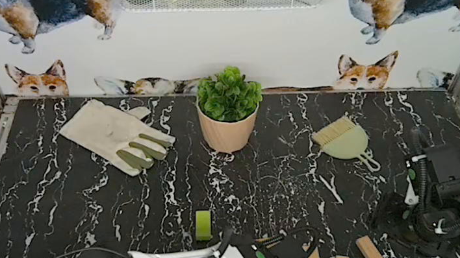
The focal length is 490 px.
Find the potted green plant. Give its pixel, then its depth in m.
(227, 104), 1.036 m
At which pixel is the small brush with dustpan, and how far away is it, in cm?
(344, 139), 114.2 cm
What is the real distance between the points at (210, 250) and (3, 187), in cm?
65.2
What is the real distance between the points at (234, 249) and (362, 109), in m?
0.710
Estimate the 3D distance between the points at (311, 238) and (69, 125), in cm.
62.0
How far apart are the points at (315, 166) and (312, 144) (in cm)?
6.7
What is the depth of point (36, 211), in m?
1.032
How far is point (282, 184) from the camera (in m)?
1.066
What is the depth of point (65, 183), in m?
1.076
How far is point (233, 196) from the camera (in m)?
1.049
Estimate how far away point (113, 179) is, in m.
1.084
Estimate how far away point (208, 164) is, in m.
1.105
